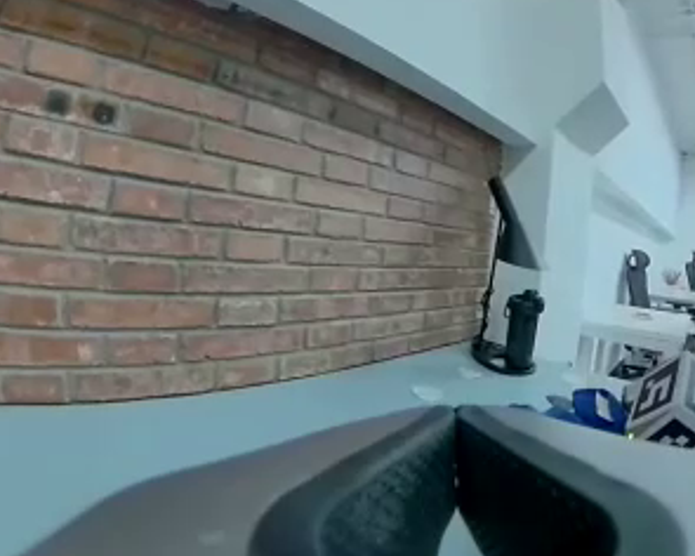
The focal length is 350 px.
**Question:** what's the real distance point <660, 392> to point <243, 321>
**Answer:** 64.0 centimeters

**Question:** Could you estimate how far point <203, 126> is from the camera?
**Answer:** 57.9 centimeters

**Question:** Can you tell how far point <550, 352> is from the camera?
**Answer:** 106.6 centimeters

